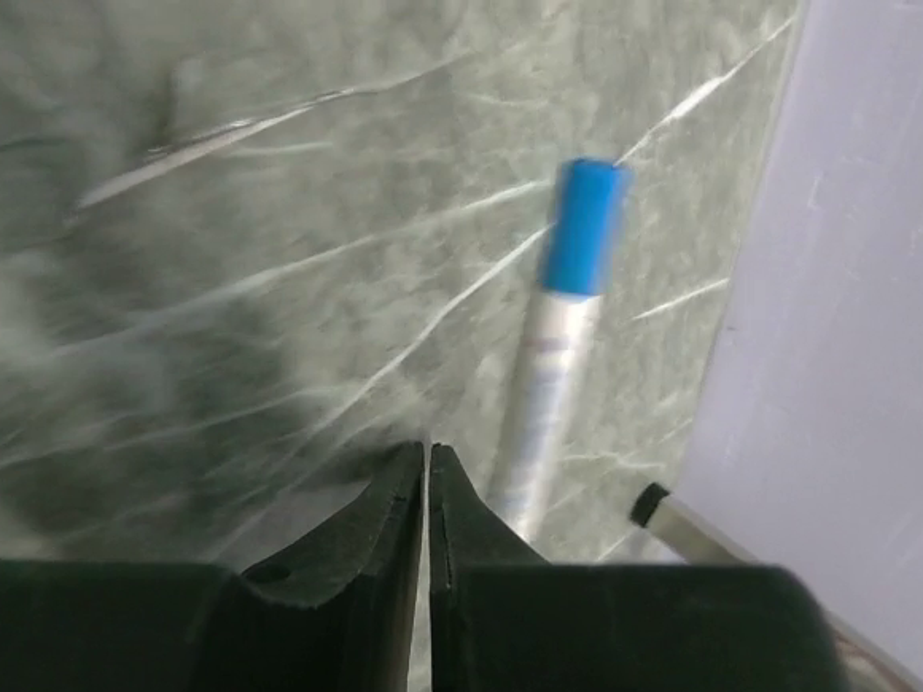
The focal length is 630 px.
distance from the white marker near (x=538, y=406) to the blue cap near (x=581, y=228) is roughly 5.6 centimetres
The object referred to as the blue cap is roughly 3.2 centimetres long.
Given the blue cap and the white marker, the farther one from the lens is the white marker.
